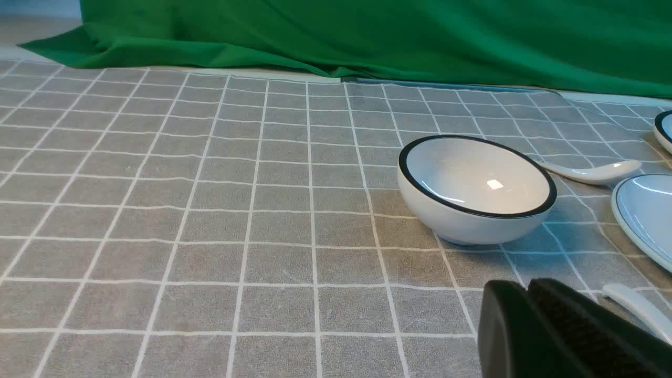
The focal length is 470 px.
Question: I need the actual distance from point (410,125) to point (477,124), not the on-screen one. Measure in meters. Digits only.
Answer: 0.08

Question: Where along the depth axis is point (98,182), counting from the camera, in meters? Digits only.
Answer: 0.38

Question: How far away from the viewer does point (410,125) sit, in meters? Digits only.
Answer: 0.52

Question: Point (234,334) and point (452,112): which is further from the camera?
Answer: point (452,112)

Question: Which would the camera see as farther away: point (335,273) or point (360,217)?
Answer: point (360,217)

Question: Depth estimate for point (477,124), please. Measure in meters. Digits only.
Answer: 0.54

